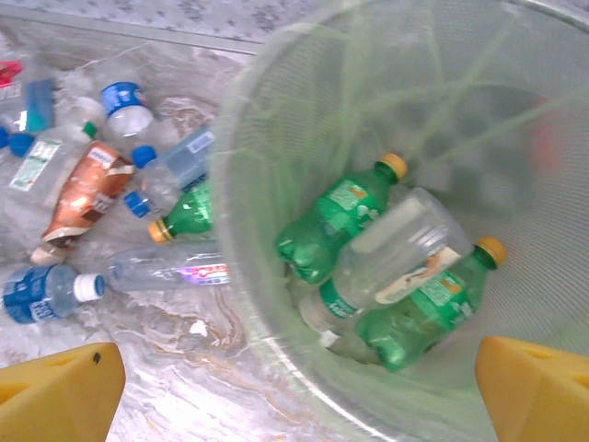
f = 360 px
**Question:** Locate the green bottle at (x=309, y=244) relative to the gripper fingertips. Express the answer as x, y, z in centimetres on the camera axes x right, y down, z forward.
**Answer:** (1.2, -1.3, 25.1)

